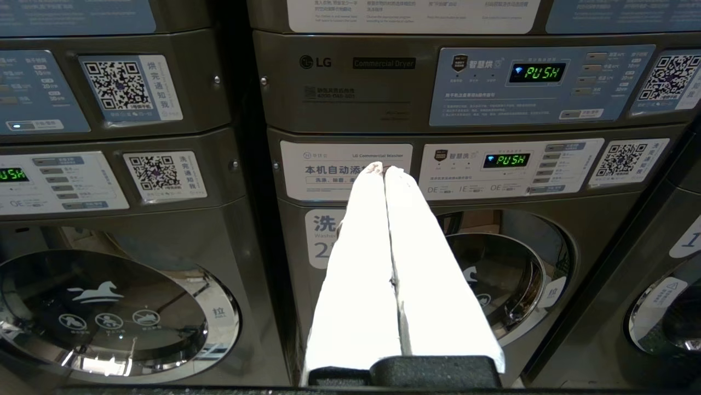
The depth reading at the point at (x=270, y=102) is 492 millimetres.
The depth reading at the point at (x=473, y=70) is 452 millimetres.
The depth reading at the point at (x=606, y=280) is 823 millimetres.
